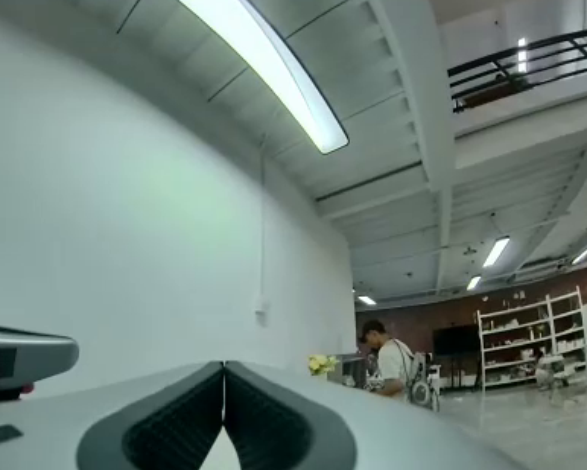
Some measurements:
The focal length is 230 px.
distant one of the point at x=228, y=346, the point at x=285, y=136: The point at x=285, y=136.
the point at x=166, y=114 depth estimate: 1.0 m.
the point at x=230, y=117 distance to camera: 1.5 m.
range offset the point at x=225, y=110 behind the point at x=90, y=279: 0.9 m.
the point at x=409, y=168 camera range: 2.1 m.
